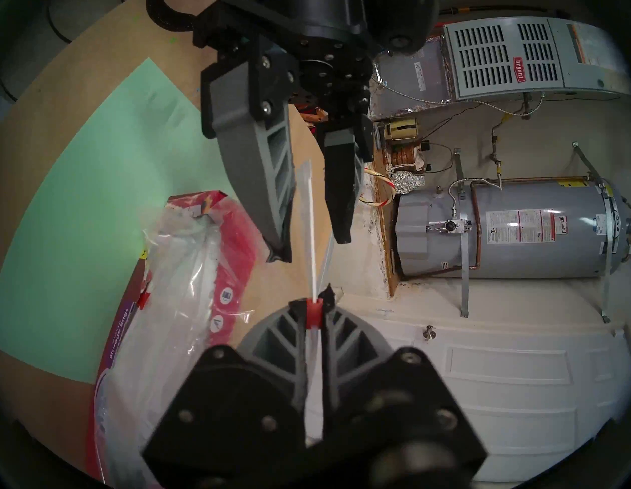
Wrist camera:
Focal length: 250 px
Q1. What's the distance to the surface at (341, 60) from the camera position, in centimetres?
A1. Somewhere near 12.5 cm.

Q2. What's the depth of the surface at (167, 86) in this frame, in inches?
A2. About 8.1 in.

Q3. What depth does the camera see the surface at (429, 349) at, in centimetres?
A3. The surface at (429, 349) sits about 125.5 cm away.

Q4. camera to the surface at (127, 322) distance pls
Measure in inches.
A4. About 6.6 in.

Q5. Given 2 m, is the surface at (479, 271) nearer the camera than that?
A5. yes

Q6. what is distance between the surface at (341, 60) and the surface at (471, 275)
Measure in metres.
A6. About 1.774 m apart.

